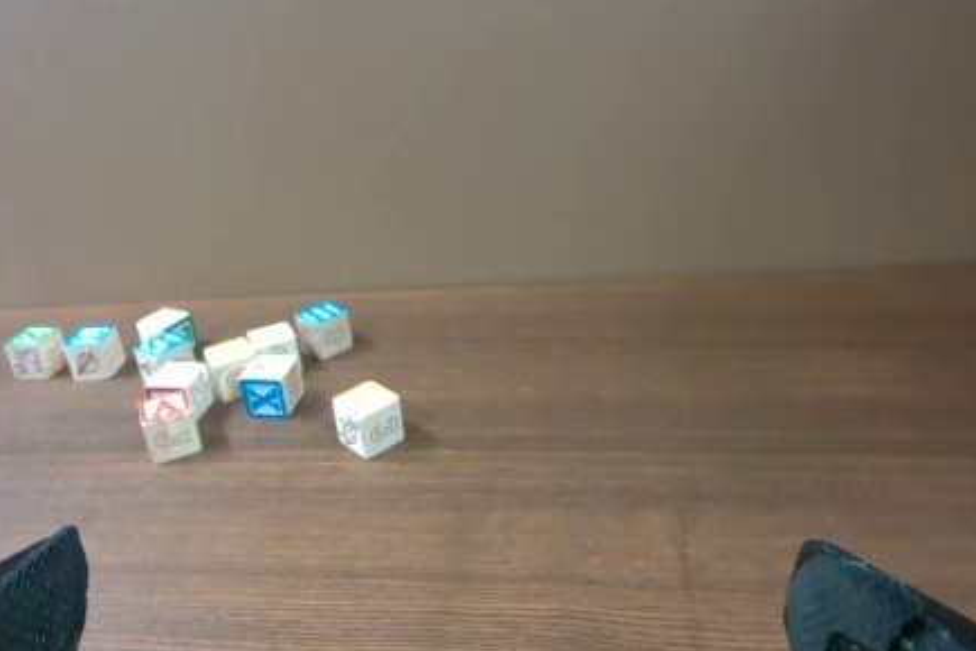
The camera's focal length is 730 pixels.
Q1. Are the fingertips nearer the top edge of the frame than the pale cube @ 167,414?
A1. No.

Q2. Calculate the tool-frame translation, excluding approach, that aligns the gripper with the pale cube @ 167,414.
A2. It's 16.4 centimetres to the left and 16.8 centimetres down in the gripper's frame.

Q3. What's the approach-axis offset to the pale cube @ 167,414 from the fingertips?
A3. 29.7 centimetres along the approach axis.

